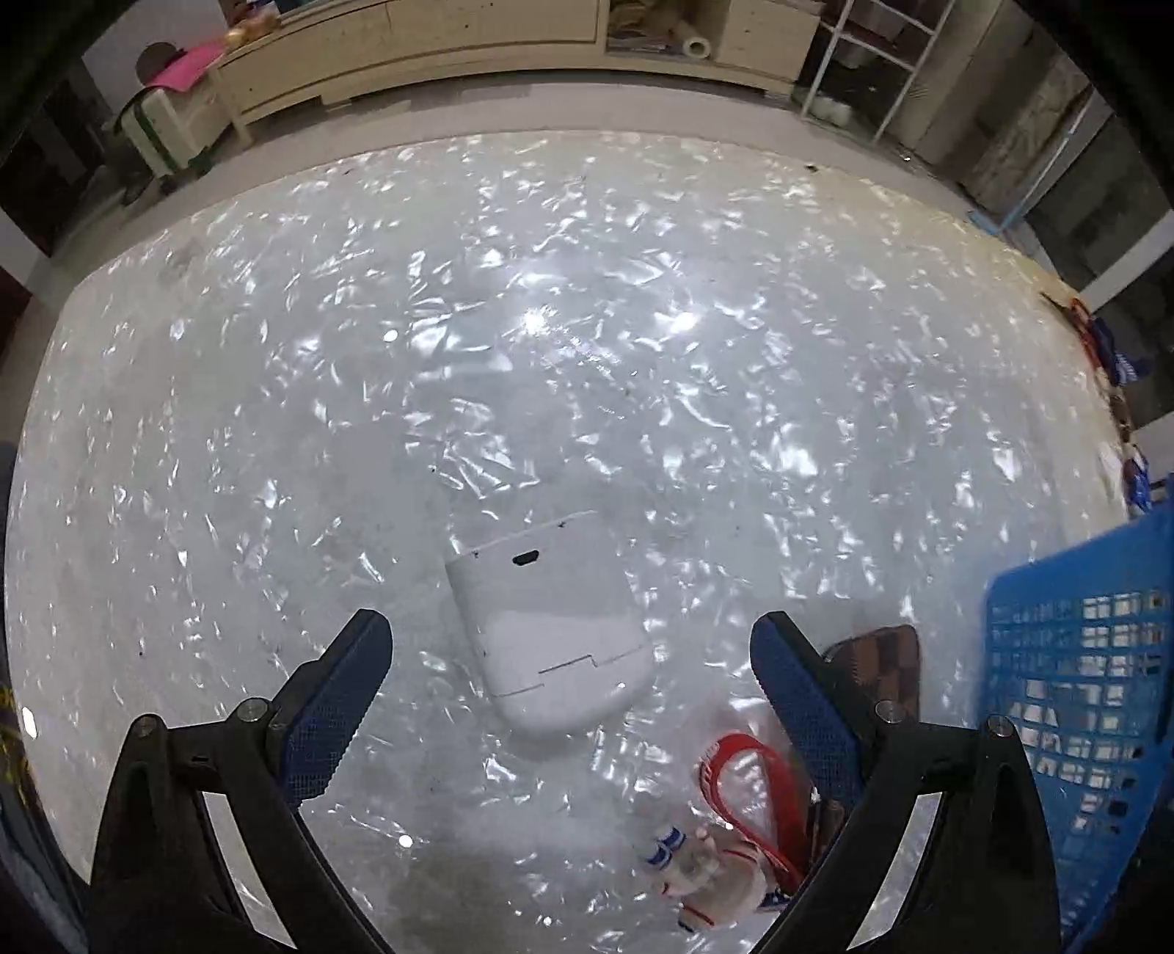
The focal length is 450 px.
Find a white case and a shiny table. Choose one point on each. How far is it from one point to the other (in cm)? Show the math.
White case: at (552, 625), depth: about 12.2 cm
Shiny table: at (587, 329), depth: about 17.8 cm
Gap across the image: about 10.3 cm
Depth gap = 17.8 - 12.2 = 5.6 cm
Straight-line distance = sqrt(gap across the image^2 + depth gap^2) = sqrt(10.3^2 + 5.6^2) = 11.7 cm
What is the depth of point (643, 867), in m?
0.13
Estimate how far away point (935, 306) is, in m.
0.20
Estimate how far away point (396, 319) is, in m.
0.18
